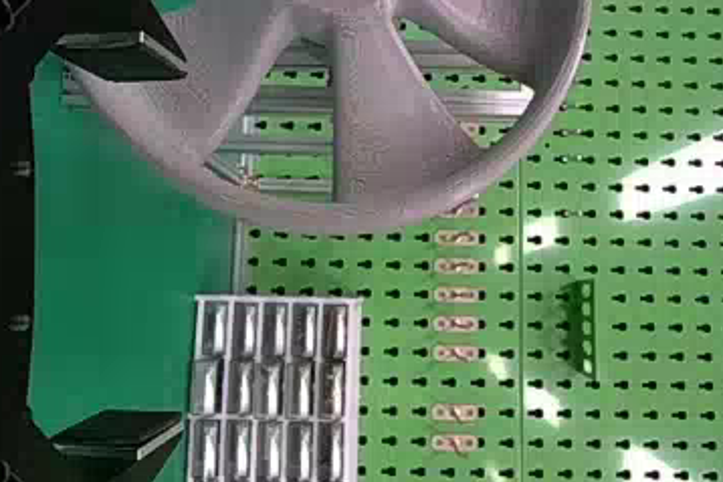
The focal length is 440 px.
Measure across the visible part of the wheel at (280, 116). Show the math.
Physical size ≈ 22.5 cm
Opposite edges: (110, 116), (552, 116)
Size in pixels = 552 − 110 = 442 px
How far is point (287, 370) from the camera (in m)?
0.594
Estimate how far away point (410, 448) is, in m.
0.737
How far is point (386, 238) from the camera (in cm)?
77.7
